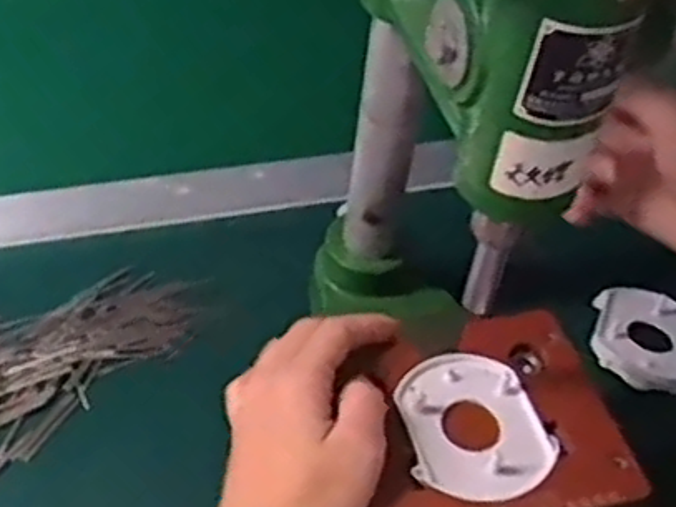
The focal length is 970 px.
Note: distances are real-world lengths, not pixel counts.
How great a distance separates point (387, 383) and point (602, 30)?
203 mm

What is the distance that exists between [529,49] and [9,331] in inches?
13.05

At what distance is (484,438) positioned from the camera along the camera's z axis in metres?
0.422

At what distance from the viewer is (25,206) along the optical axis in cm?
59.2

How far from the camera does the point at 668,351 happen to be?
0.542m

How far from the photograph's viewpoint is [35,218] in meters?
0.591

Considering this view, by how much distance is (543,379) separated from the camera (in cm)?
44.4

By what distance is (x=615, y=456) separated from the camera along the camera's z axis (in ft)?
1.366

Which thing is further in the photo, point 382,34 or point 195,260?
point 195,260

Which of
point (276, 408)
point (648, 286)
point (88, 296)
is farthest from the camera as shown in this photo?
point (648, 286)

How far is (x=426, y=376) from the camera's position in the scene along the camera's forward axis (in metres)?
0.437

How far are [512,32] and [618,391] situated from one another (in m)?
0.302

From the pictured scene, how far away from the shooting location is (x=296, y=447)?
37.8cm

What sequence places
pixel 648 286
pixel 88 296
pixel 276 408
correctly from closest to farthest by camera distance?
1. pixel 276 408
2. pixel 88 296
3. pixel 648 286

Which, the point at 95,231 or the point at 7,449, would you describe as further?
the point at 95,231

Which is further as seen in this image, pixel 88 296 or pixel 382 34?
pixel 88 296

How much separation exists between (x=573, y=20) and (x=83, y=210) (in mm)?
387

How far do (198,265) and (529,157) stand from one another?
1.017 ft

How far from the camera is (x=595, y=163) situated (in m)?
0.460

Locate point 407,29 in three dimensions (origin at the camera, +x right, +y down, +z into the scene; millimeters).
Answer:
(27, -86, 376)

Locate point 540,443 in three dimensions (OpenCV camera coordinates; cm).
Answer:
(8.6, 8.1, 41.9)

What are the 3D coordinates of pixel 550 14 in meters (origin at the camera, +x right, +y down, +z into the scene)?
(0.059, -0.067, 0.273)

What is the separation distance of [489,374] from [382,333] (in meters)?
0.052
